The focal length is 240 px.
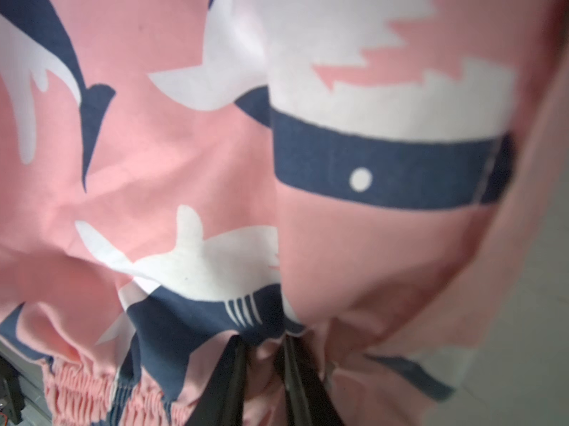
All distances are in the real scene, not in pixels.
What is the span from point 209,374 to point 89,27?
13.5 centimetres

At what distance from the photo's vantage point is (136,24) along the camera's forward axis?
0.228ft

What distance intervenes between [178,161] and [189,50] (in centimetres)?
3.2

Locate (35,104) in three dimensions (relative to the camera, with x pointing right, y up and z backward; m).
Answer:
(-0.102, 0.042, -0.088)

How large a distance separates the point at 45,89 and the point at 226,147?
82 millimetres

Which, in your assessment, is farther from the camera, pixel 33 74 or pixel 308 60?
pixel 33 74

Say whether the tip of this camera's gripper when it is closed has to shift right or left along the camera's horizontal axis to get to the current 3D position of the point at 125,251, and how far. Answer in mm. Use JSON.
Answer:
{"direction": "left", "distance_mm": 55}

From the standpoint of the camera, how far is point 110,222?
0.291 ft

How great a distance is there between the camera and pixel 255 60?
0.066 m

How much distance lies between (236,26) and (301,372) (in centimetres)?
9.4

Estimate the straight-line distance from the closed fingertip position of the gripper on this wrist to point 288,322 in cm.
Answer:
1.4

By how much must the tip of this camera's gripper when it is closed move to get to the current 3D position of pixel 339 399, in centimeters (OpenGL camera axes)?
(2.9, -1.8, -0.1)

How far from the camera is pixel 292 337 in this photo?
95 mm

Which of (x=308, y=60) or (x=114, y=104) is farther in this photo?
(x=114, y=104)

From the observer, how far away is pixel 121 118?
0.258 ft

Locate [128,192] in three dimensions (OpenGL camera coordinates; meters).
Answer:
(-0.058, 0.007, -0.084)

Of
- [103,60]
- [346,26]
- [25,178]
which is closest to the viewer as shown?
[346,26]

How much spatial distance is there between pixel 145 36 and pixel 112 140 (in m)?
0.035

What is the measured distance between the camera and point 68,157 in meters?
0.089

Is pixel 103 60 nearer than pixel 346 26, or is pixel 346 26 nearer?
pixel 346 26

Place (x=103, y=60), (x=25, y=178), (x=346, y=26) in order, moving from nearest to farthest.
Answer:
1. (x=346, y=26)
2. (x=103, y=60)
3. (x=25, y=178)

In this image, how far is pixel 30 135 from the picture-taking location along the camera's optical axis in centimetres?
9.2

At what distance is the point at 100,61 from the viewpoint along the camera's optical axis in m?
0.076

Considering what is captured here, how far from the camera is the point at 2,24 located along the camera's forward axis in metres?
0.081

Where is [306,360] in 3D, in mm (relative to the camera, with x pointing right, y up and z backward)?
(7, -45, -79)

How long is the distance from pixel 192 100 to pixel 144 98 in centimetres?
1.8
